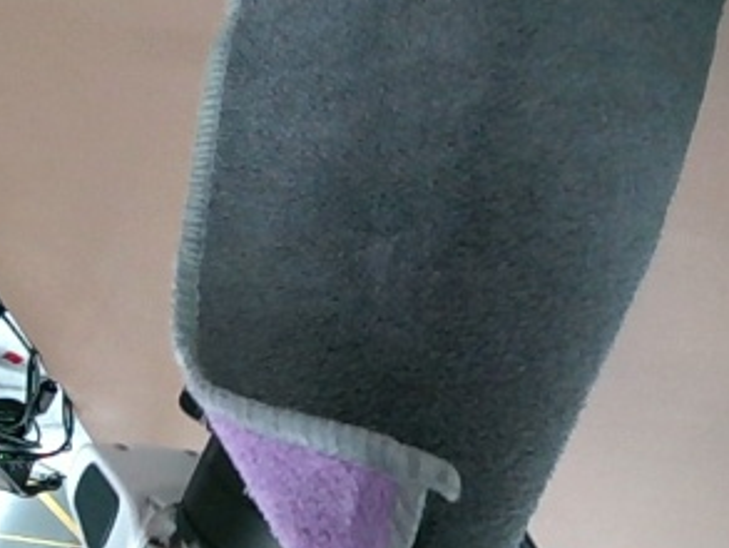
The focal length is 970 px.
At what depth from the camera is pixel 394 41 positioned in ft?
0.624

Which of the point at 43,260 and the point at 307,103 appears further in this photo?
the point at 43,260

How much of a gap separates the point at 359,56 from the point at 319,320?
5.4cm

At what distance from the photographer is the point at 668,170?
189 millimetres

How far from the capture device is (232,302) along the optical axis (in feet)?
0.589

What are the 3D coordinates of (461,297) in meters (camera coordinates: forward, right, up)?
(0.175, 0.018, -0.004)

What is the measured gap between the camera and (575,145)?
18.4cm

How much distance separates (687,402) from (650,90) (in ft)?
2.364

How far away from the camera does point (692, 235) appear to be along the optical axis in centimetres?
66.5

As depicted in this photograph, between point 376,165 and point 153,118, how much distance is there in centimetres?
51.2

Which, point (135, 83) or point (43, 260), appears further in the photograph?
point (43, 260)

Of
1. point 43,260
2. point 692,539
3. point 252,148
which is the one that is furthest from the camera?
point 692,539

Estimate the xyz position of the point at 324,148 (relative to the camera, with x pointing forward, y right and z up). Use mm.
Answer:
(186, -7, 24)

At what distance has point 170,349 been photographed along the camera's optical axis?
3.090 feet

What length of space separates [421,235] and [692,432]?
80.0cm

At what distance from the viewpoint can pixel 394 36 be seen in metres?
0.191

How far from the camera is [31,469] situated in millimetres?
1207

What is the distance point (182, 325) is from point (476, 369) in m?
0.055

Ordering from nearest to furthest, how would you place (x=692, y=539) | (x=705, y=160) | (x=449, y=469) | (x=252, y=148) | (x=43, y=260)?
(x=449, y=469), (x=252, y=148), (x=705, y=160), (x=43, y=260), (x=692, y=539)

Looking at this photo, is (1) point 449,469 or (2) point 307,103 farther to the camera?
(2) point 307,103

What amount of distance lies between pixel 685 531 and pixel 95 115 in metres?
0.815

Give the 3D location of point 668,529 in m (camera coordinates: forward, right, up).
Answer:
(1.102, 0.358, -0.301)

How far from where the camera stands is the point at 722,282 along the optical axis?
27.60 inches
